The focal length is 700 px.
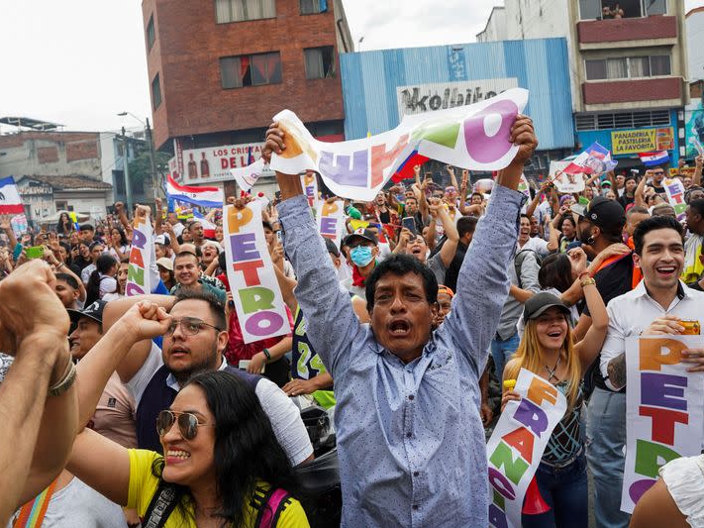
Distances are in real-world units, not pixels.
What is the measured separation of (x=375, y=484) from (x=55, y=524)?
1.21 meters

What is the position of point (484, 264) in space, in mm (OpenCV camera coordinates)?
(475, 0, 2487)

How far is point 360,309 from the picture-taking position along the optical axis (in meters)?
4.53

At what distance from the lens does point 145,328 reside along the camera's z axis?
2273 millimetres

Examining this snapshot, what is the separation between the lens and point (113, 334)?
2.24 m

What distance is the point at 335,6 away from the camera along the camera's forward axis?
1349 inches

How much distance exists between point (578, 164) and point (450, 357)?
38.8ft

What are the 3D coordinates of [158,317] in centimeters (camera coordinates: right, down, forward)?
(-65, 18, 237)

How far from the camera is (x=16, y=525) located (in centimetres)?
255

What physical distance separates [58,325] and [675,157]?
1431 inches

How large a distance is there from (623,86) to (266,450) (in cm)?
3472

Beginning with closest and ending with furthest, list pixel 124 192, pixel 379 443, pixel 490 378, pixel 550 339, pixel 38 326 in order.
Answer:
pixel 38 326 → pixel 379 443 → pixel 550 339 → pixel 490 378 → pixel 124 192

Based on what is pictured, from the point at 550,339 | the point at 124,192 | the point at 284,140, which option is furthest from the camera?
the point at 124,192

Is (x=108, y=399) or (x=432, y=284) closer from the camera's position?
(x=432, y=284)

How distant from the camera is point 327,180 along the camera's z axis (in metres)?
2.89

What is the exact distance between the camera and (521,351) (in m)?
3.96

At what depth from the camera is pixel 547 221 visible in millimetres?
12396

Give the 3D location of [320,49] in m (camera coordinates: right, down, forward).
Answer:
(-1.52, -10.30, 33.47)

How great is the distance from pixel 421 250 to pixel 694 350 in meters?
3.70

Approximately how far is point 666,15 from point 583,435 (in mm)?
35744

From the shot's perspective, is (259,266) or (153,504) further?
(259,266)

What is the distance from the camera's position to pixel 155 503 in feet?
7.82

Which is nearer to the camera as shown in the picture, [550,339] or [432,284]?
[432,284]
